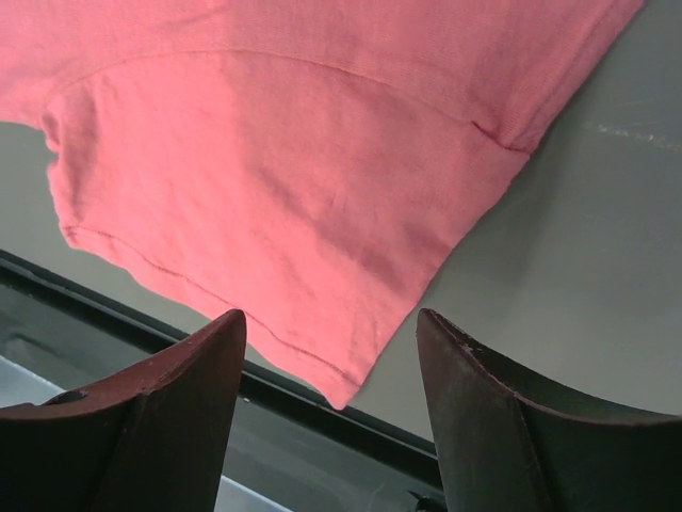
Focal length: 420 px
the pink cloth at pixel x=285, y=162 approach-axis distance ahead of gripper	0.06 meters
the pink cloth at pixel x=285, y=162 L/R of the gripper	left
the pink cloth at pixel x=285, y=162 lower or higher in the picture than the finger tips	higher
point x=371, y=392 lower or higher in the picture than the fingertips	lower
